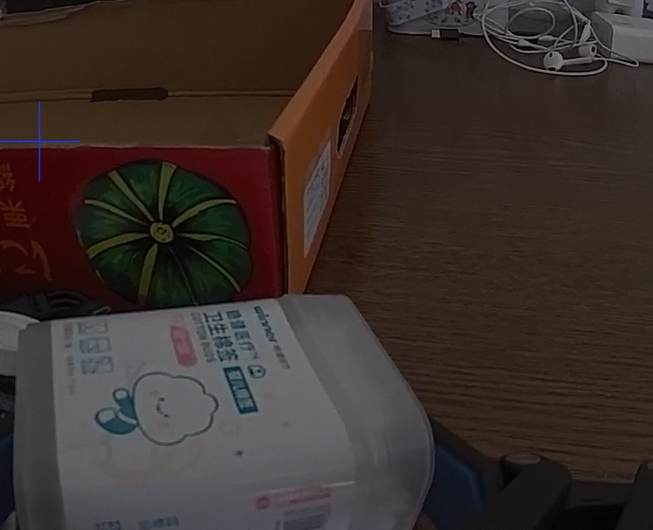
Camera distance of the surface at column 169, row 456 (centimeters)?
9.8

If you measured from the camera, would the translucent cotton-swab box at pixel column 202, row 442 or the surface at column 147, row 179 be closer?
translucent cotton-swab box at pixel column 202, row 442

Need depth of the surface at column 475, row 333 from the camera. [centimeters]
22.0

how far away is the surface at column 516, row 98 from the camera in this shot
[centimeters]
39.8

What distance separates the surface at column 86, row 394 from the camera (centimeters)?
10.5

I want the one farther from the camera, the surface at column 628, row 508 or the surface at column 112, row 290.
surface at column 112, row 290

